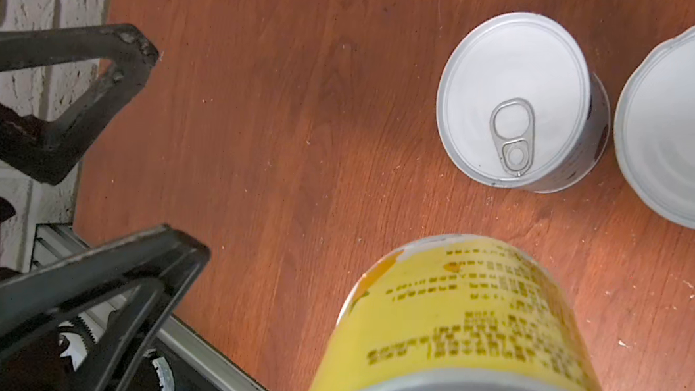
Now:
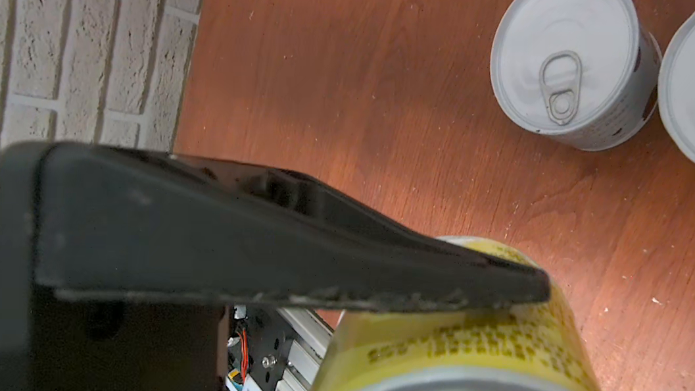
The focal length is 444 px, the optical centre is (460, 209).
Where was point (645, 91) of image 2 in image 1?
[596, 133]
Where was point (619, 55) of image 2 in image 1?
[572, 103]
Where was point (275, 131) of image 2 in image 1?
[197, 183]
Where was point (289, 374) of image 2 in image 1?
out of view
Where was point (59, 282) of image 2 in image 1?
moved
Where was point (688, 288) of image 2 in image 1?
[653, 328]
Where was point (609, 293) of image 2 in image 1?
hidden
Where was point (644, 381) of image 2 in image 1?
out of view
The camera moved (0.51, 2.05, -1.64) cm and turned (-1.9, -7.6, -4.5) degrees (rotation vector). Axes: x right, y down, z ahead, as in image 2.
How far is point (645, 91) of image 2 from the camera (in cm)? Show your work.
Match in image 1: (596, 133)
Lens distortion: small
Without the rotation = (596, 133) rotated by (1.9, 7.6, 4.5) degrees = (671, 127)
Parallax in y = 127 - 91 = 36 px
Pixels from centre = 127 - 209 = -82 px
Depth = (focal length · move down - pixels from centre · move ahead) / parallax = (444 · 2.05 - (-82) · (-1.64)) / 36 = (910.2 - 134.48) / 36 = 775.72 / 36 = 21.5 cm
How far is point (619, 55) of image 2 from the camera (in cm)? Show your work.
Match in image 1: (572, 103)
Lens distortion: small, but non-square pixels can throw off triangulation
Estimated depth ≈ 19.9 cm
